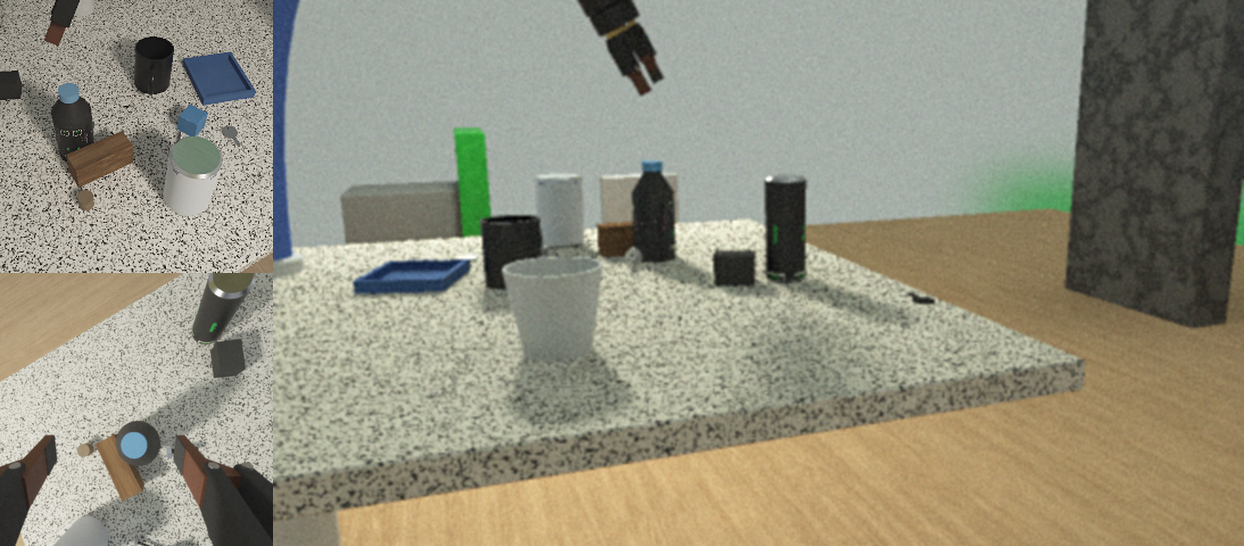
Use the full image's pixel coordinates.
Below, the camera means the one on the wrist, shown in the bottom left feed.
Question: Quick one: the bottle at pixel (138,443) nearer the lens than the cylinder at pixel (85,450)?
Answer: Yes

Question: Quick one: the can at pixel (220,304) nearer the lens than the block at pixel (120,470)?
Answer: Yes

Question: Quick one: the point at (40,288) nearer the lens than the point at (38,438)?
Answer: No

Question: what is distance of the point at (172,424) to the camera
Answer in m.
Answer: 0.36

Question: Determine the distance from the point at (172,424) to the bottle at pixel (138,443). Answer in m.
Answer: 0.15

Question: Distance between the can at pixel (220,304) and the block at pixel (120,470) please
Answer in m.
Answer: 0.27

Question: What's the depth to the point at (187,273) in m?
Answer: 0.39

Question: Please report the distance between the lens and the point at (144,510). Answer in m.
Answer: 0.35

